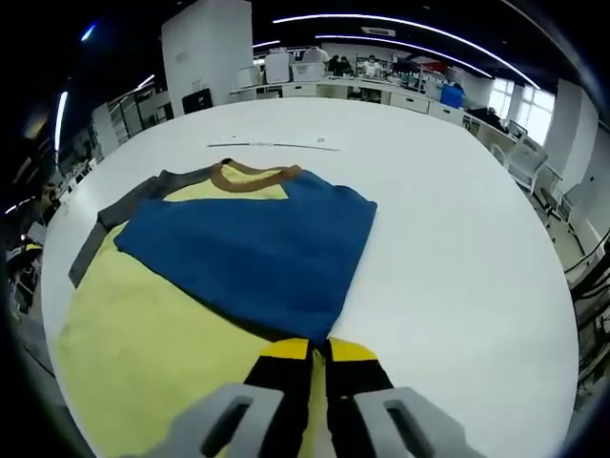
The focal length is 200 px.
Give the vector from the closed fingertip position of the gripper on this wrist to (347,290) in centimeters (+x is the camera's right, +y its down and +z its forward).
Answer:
(1.1, -2.3, 0.7)

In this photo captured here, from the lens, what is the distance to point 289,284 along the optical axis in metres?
0.134

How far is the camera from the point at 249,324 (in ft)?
0.386

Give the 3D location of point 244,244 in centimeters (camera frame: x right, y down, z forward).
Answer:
(-5.7, 0.1, 15.6)

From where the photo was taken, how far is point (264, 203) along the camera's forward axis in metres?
0.197

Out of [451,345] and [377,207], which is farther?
[377,207]

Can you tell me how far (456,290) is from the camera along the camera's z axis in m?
0.135

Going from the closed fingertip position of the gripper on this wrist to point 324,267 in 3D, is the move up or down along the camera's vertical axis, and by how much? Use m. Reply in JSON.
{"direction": "up", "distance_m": 0.038}

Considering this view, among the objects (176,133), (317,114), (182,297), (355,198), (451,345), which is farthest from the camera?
(176,133)

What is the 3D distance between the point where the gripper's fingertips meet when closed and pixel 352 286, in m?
0.032

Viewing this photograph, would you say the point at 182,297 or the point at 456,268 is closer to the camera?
the point at 182,297

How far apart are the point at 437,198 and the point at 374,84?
2455 mm

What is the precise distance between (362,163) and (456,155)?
26.8 centimetres

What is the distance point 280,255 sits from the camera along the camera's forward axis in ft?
0.489

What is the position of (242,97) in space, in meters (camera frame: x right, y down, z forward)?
(-0.974, -1.975, 2.064)

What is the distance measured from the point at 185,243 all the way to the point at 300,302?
12.2 centimetres

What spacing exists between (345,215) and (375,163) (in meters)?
0.145

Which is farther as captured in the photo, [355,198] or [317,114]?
[317,114]

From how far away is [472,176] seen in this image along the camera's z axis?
0.276 metres

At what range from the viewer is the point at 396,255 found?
16.1cm

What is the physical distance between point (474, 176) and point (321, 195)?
0.315 metres

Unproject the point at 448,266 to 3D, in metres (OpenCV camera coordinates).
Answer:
(0.120, 0.021, 0.151)

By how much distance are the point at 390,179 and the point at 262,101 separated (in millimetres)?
830

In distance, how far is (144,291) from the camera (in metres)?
0.131

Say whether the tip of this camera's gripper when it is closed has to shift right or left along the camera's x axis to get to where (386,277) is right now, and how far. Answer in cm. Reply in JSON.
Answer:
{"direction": "right", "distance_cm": 4.4}

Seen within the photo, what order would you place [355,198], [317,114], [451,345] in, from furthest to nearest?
1. [317,114]
2. [355,198]
3. [451,345]

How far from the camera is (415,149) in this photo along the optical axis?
327 millimetres
